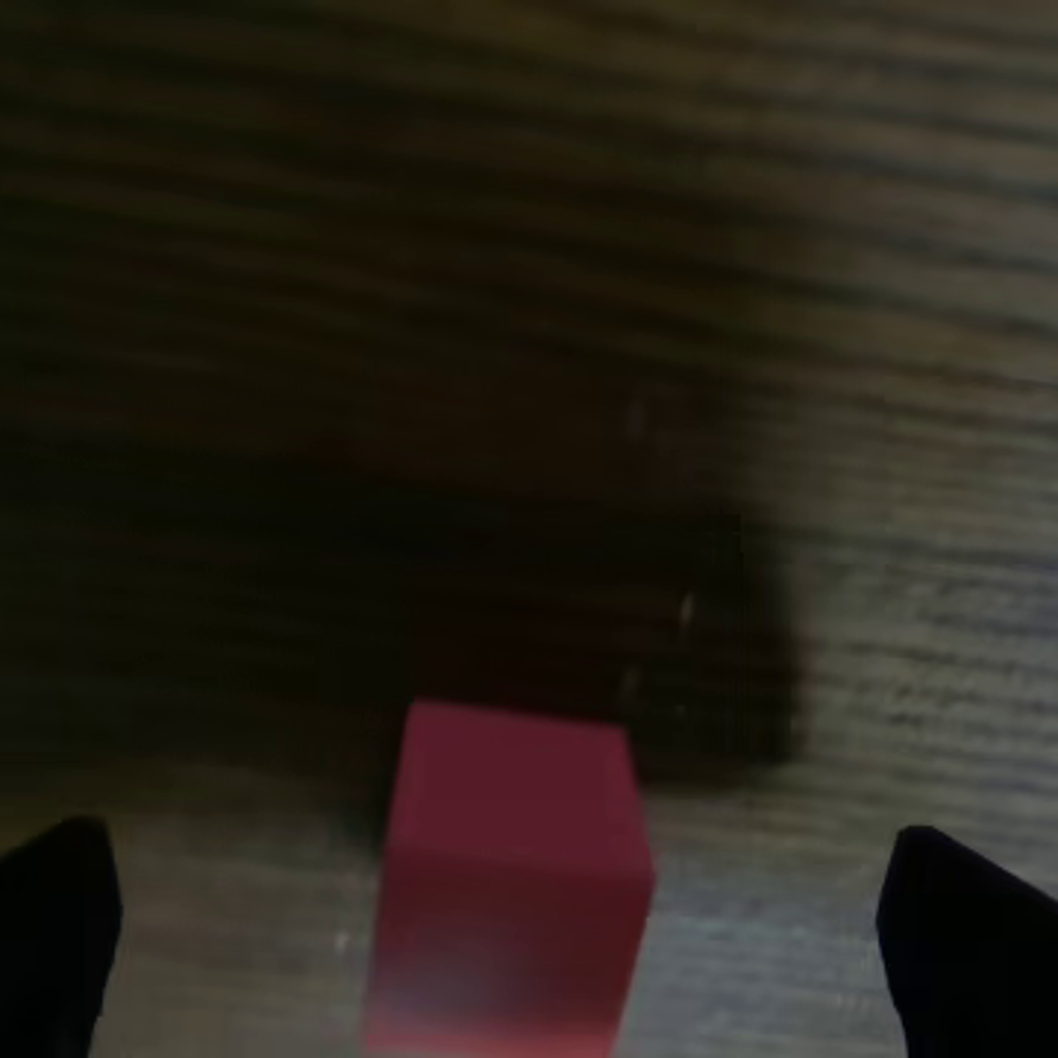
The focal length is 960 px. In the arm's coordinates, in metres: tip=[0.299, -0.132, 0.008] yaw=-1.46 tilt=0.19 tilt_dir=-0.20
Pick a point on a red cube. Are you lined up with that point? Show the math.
Red cube: pixel (509, 880)
Spot straight below the gripper: (490, 884)
Offset right in the picture ≈ 0.003 m
Offset up in the picture ≈ 0.005 m
Picture right, in the arm's axes = (cos(yaw), sin(yaw)) = (cos(-1.46), sin(-1.46)) = (0.111, -0.994)
Picture up, in the arm's axes = (-sin(yaw), cos(yaw)) = (0.994, 0.111)
Move = offset right * picture right + offset up * picture up = 0.003 * (0.111, -0.994) + 0.005 * (0.994, 0.111) = (0.005, -0.002) m
Goal = tip + move = (0.299, -0.132) + (0.005, -0.002) = (0.304, -0.134) m
Length of the move = sqrt(0.005^2 + (-0.002)^2) = 0.005 m
Lined up (within 0.02 m)? 0.005 < 0.02, so yes
